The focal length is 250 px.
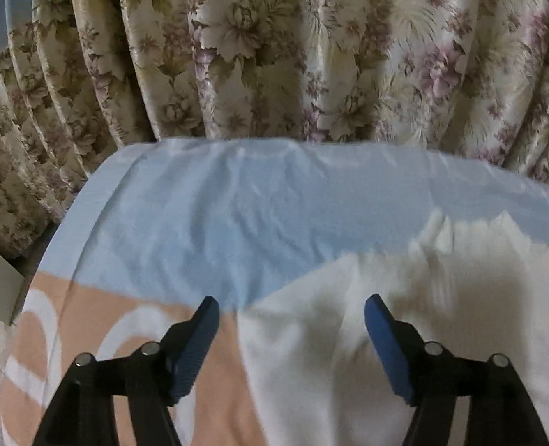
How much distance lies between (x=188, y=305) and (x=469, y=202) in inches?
13.26

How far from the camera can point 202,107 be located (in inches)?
17.75

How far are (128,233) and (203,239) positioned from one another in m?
0.089

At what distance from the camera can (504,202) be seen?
0.247 meters

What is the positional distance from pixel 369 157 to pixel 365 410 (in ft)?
0.926

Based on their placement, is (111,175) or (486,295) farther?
(111,175)

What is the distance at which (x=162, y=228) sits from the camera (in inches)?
9.41

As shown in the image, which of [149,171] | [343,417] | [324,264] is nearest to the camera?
[343,417]

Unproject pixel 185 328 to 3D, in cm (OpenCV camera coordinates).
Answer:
(-3.5, 4.0, 8.7)

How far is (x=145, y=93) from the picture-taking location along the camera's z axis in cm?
44.2

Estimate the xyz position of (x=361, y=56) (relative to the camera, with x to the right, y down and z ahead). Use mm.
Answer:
(169, -342, 411)

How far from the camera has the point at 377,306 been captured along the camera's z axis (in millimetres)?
100

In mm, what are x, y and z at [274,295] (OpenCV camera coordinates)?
(-1, 55, 188)

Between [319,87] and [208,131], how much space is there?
0.239 m

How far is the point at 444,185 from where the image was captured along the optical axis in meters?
0.269

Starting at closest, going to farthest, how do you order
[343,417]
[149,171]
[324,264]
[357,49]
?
[343,417]
[324,264]
[149,171]
[357,49]

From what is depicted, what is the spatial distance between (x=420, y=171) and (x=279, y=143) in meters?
0.191

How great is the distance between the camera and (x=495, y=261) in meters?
0.188

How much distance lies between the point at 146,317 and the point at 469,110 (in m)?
0.715

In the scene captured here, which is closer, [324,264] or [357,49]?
[324,264]

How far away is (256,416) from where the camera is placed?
0.439 ft

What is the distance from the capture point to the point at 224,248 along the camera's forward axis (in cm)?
22.4

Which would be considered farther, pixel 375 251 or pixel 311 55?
pixel 311 55
